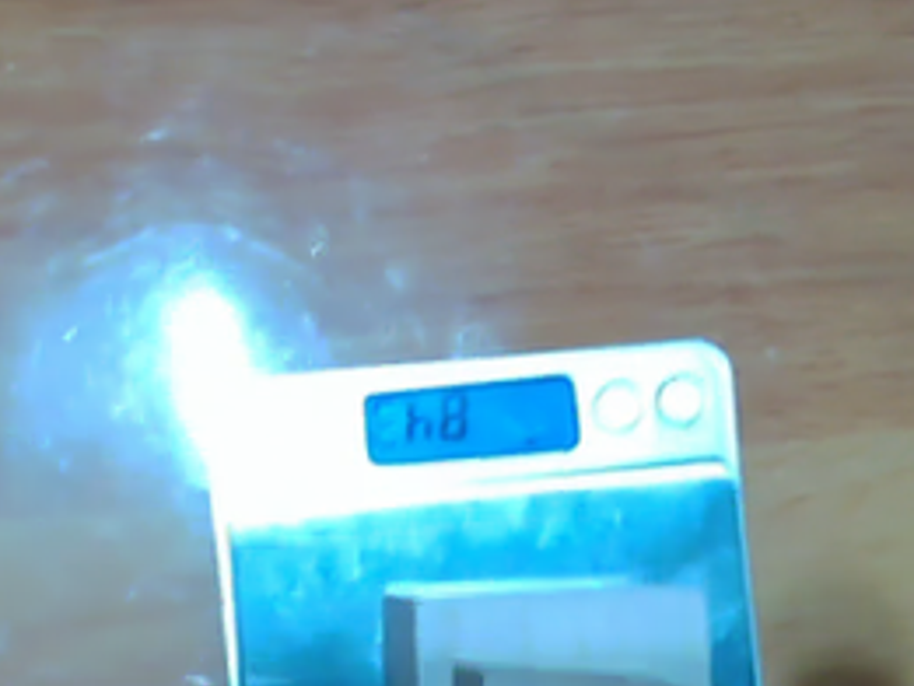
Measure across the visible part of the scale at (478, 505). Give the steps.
Real size ≈ 10.4 cm
Edge pixels: (228, 663), (751, 615)
Size in the image = √((751 − 228)² + (663 − 615)²) = 525 px
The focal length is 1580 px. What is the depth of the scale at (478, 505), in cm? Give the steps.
Depth = focal length × real size / size in the image = 1580 × 10.4 / 525 = 31.3 cm
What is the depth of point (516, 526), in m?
0.313
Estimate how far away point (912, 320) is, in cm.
33.1
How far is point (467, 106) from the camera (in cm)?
33.0
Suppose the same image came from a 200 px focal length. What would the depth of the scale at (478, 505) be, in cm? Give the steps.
Depth = focal length × real size / size in the image = 200 × 10.4 / 525 = 4.0 cm
